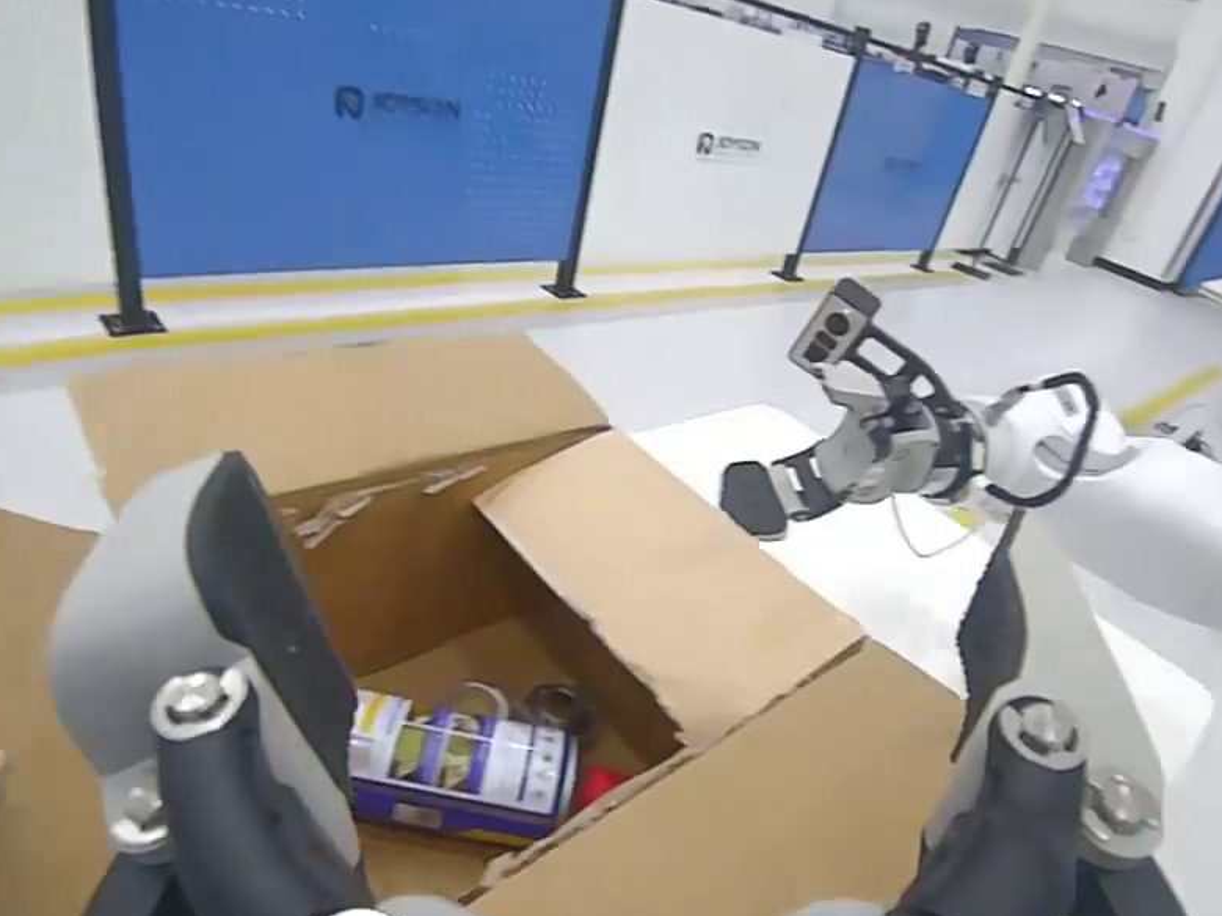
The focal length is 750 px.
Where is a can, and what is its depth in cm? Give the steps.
Pixel: (461, 763)
Edges: (452, 834), (471, 717)
Size in the image = √((471 - 452)² + (834 - 717)²) = 119 px
Physical size ≈ 6.1 cm
Depth = focal length × physical size / size in the image = 750 × 6.1 / 119 = 38.4 cm
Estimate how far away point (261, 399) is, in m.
0.438
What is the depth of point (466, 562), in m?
0.517
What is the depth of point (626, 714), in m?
0.496
